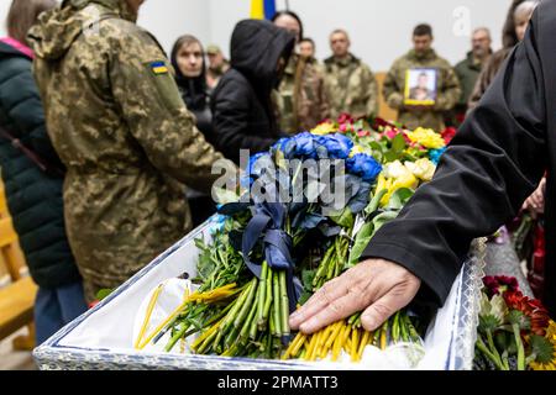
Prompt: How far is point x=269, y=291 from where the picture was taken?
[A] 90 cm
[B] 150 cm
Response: [B]

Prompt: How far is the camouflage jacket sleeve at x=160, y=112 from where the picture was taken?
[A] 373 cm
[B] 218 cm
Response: [B]

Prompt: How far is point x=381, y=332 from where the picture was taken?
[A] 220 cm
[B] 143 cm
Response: [B]

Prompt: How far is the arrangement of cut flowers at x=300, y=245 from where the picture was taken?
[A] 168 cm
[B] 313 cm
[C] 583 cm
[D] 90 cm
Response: [A]

